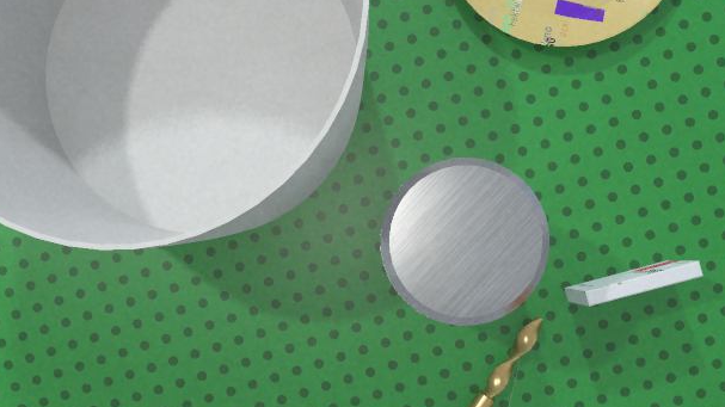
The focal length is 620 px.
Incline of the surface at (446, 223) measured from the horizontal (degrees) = 0
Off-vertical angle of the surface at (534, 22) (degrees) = 67
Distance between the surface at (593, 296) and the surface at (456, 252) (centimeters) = 10.5
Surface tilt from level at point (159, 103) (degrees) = 0
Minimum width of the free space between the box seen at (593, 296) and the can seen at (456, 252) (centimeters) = 3.8
